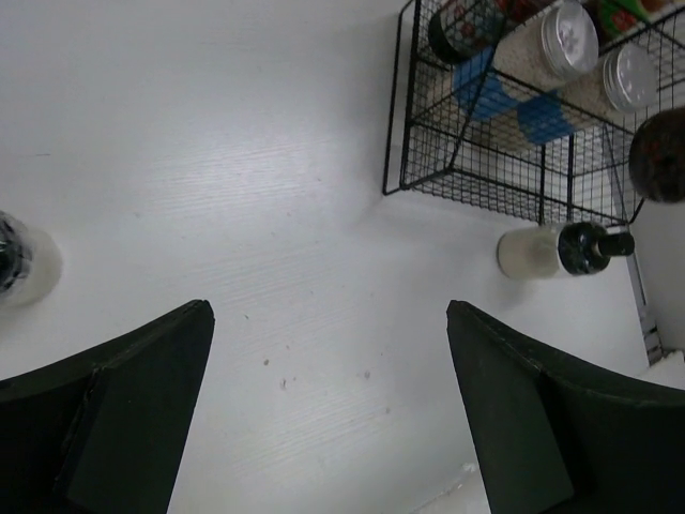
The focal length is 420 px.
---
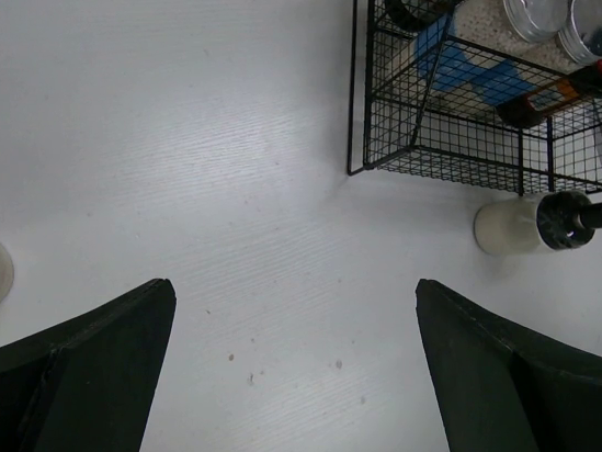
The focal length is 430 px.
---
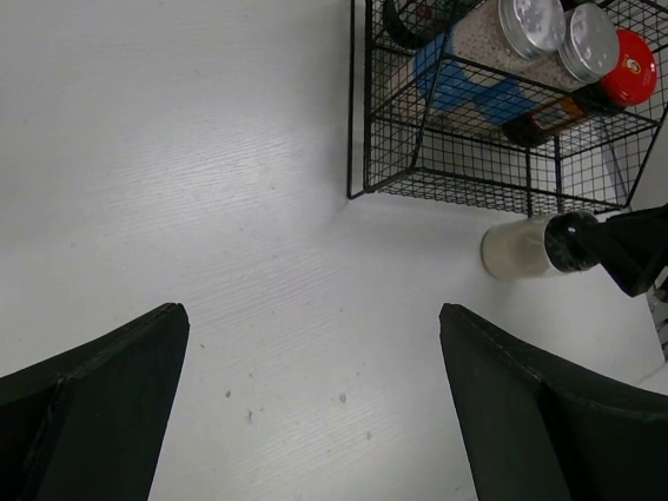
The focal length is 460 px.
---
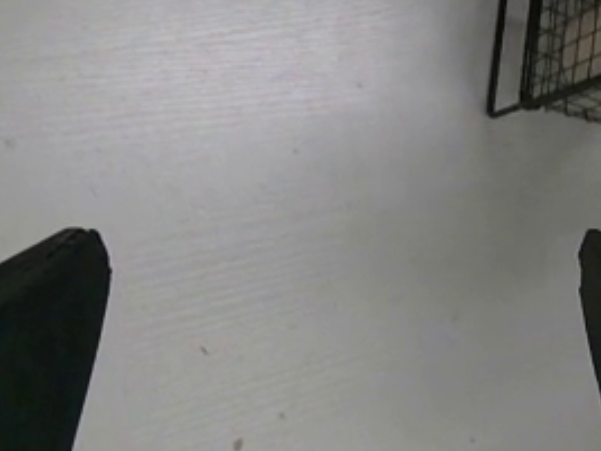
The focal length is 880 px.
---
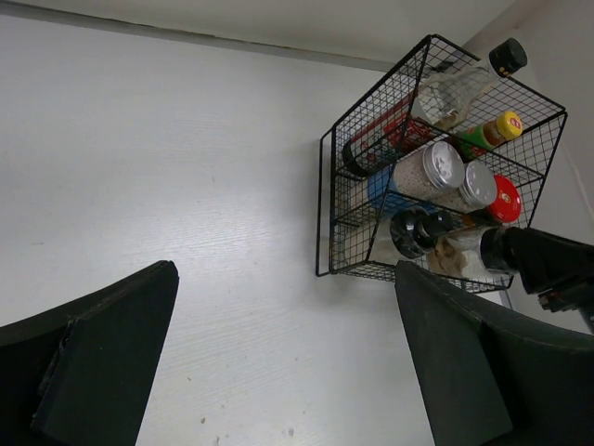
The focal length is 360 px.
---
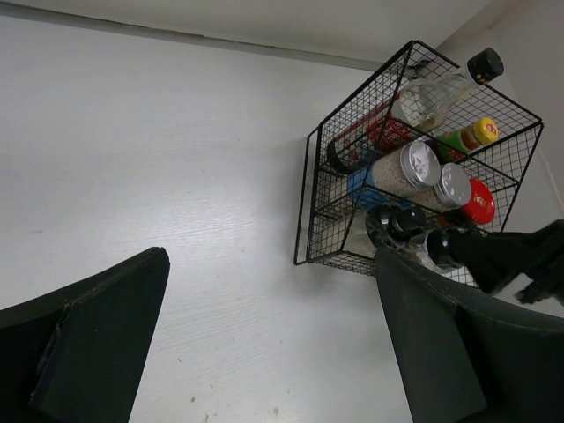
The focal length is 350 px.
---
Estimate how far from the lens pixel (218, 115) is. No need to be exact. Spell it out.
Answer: Fifty-one centimetres.
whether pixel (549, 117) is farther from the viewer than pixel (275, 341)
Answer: Yes.
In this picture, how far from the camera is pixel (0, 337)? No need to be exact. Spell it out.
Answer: Six centimetres.
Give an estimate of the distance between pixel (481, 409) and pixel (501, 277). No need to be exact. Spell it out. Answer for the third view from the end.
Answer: Seven centimetres.
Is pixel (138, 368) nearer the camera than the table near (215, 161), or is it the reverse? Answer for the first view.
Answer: Pixel (138, 368).
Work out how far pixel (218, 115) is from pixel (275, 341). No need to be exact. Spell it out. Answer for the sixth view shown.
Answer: Thirty-three centimetres.
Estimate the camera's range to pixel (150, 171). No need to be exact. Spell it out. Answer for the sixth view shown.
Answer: Forty-four centimetres.
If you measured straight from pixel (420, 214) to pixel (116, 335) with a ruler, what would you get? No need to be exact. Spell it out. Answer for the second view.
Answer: Forty-one centimetres.
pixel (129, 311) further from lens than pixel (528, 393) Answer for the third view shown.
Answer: Yes.
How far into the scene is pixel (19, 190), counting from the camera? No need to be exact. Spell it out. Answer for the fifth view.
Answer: Thirty-seven centimetres.
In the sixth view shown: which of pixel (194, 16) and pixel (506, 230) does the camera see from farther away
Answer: Pixel (506, 230).
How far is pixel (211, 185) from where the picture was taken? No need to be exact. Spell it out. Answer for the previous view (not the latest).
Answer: Forty-seven centimetres.
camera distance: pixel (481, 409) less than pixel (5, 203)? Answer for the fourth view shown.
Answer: No.
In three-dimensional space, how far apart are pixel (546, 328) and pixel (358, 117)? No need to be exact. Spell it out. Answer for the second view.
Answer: Thirty-five centimetres.
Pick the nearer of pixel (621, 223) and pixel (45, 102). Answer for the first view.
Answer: Pixel (45, 102).
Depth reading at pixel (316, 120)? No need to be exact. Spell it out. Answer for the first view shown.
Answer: Forty-three centimetres.
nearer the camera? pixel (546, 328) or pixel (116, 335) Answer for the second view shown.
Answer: Pixel (116, 335).
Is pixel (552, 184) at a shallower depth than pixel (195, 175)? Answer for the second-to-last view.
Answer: No.
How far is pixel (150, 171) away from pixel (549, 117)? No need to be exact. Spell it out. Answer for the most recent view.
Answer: Seventy-two centimetres.
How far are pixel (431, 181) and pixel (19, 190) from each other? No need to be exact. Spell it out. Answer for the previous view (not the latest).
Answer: Forty-three centimetres.
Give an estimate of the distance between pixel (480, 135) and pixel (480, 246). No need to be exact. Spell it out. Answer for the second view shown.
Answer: Thirteen centimetres.
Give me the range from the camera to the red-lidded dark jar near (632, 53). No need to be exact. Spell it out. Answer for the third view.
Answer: Thirty-nine centimetres.
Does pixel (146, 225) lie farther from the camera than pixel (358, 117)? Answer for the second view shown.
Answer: No.
